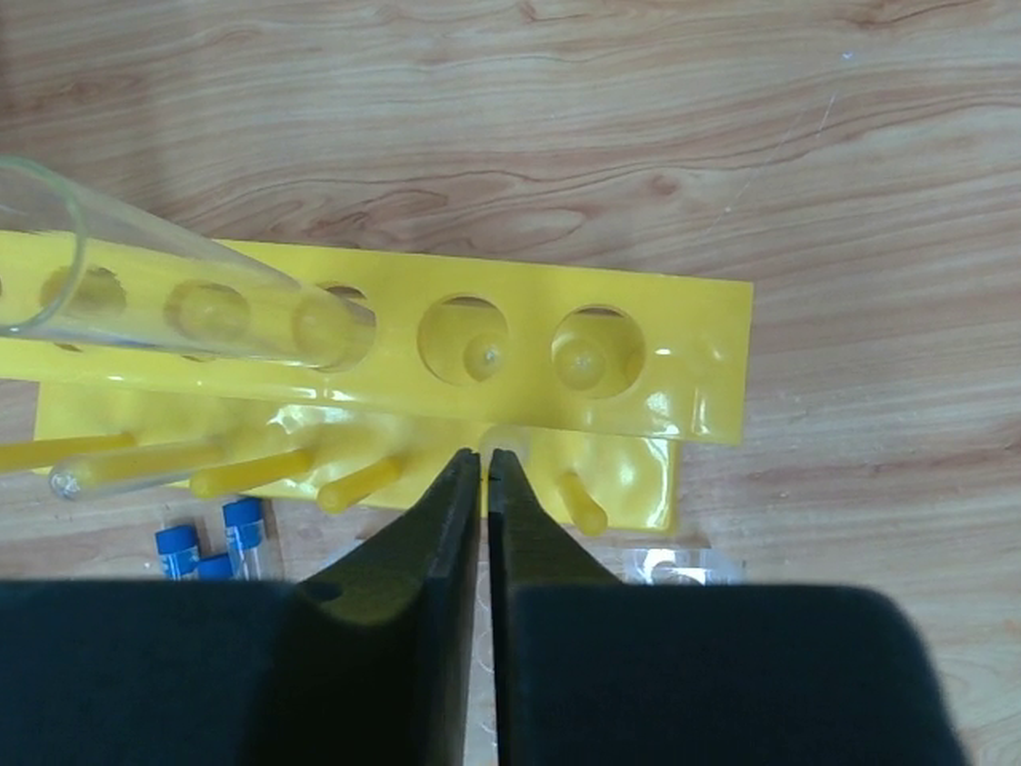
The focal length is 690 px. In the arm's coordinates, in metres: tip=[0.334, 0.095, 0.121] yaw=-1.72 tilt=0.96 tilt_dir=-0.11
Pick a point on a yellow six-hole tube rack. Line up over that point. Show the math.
Yellow six-hole tube rack: pixel (658, 342)
Where the gripper would land: (514, 456)
Offset right in the image ≈ 0.039 m
Offset up in the image ≈ 0.029 m
Image right, in the arm's axes = (cos(yaw), sin(yaw)) = (cos(-1.72), sin(-1.72)) = (-0.149, -0.989)
Image up, in the arm's axes = (-sin(yaw), cos(yaw)) = (0.989, -0.149)
Move = offset right · image right + offset up · image up = 0.039 · (-0.149, -0.989) + 0.029 · (0.989, -0.149) = (0.023, -0.043) m
New position = tip + move = (0.334, 0.095) + (0.023, -0.043) = (0.357, 0.052) m
Length of the move = √(0.023² + (-0.043)²) = 0.049 m
Lined up before moving (within 0.02 m)? 0.049 ≥ 0.02, so no
